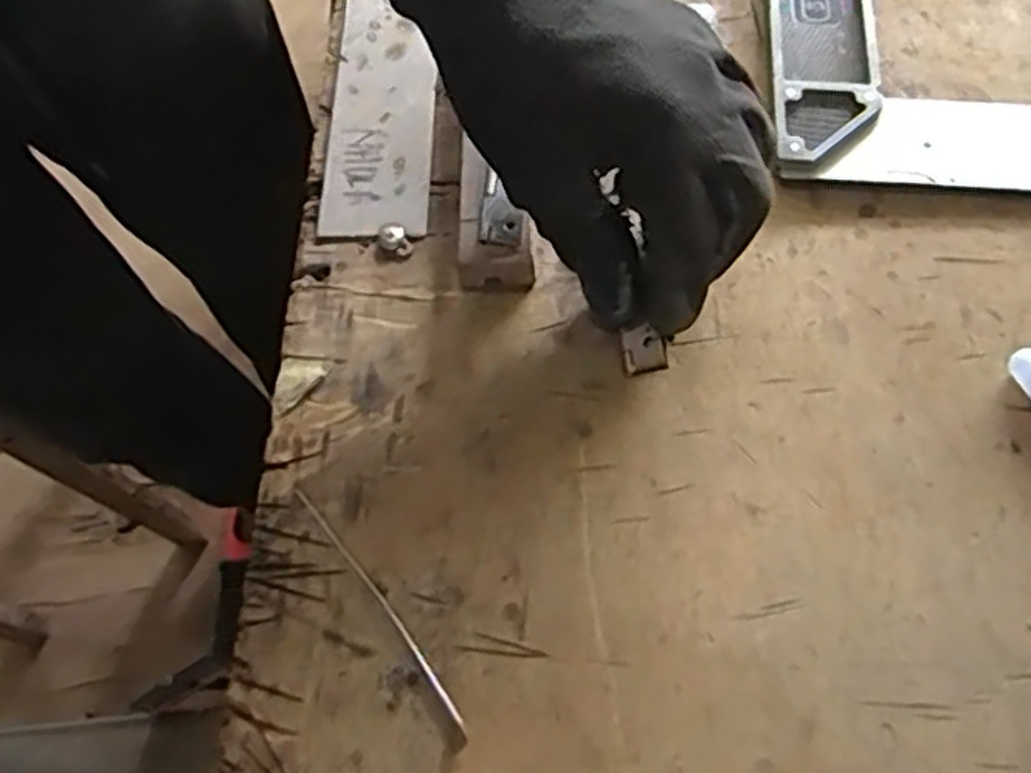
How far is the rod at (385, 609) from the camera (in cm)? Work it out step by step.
Edges: (298, 481), (468, 738)
Physical size ≈ 10.1 cm
Size in the image = √((468 − 298)² + (738 − 481)²) = 308 px
Focal length ≈ 880 px
Depth = focal length × physical size / size in the image = 880 × 10.1 / 308 = 28.9 cm
